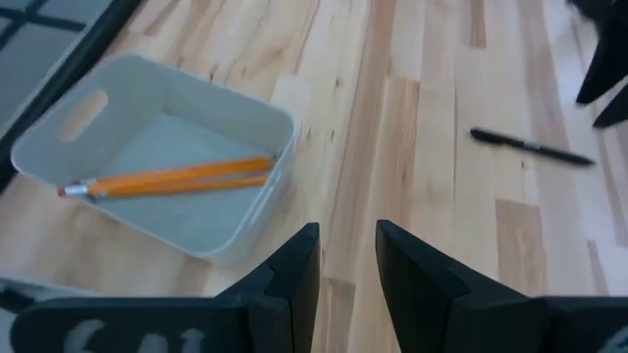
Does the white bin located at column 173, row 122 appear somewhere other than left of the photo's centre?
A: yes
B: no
B
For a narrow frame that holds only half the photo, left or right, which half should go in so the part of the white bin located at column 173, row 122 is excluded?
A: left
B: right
B
